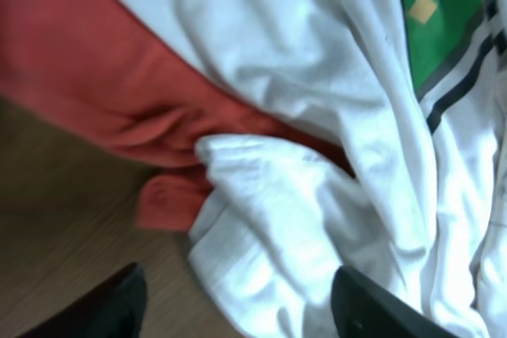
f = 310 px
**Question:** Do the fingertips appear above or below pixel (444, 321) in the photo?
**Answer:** above

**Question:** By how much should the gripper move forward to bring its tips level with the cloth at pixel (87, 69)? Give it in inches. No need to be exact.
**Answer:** 3 in

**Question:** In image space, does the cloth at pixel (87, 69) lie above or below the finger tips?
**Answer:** above

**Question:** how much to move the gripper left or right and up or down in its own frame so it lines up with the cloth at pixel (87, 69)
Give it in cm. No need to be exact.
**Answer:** left by 7 cm / up by 5 cm

